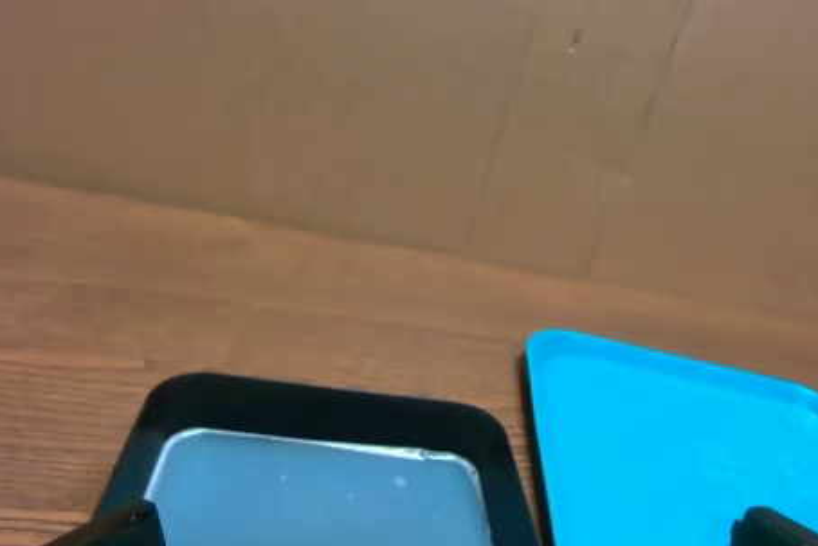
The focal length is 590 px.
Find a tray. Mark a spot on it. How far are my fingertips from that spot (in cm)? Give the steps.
Where the fingertips would meet: at (442, 533), depth ≈ 9.5 cm
Tray: at (328, 492), depth ≈ 30.6 cm
Forward = object depth - fingertip depth = 30.6 - 9.5 = 21.1 cm
Right of the fingertips ≈ -6.2 cm
Down from the fingertips ≈ 5.3 cm
Distance = √(forward² + right² + down²) = √(21.1² + (-6.2)² + 5.3²) = 22.6 cm
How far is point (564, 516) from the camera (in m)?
0.340
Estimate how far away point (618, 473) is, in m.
0.385
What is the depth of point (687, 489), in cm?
38.8
